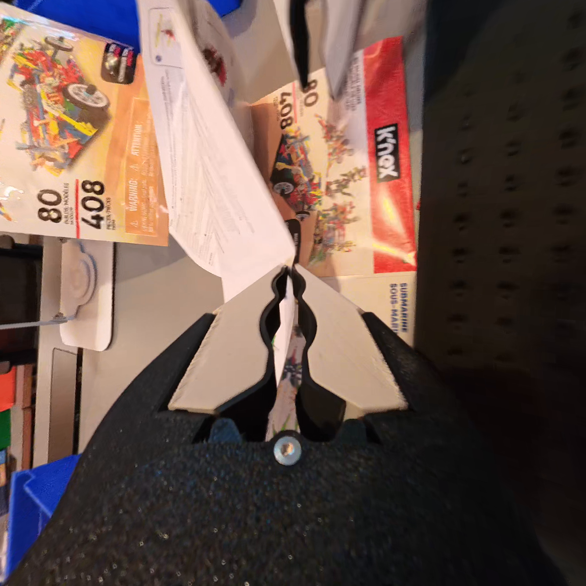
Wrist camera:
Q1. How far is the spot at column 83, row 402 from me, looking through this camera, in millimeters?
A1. I'd estimate 409 millimeters.

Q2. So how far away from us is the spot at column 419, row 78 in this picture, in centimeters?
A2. I'd say 18.8 centimeters.

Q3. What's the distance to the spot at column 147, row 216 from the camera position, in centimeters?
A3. Somewhere near 28.2 centimeters.

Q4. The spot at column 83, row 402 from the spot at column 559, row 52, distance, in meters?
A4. It's about 0.650 meters.

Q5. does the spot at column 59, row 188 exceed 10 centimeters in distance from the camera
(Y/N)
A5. Y

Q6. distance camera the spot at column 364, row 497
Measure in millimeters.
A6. The camera is 45 millimeters from the spot at column 364, row 497.

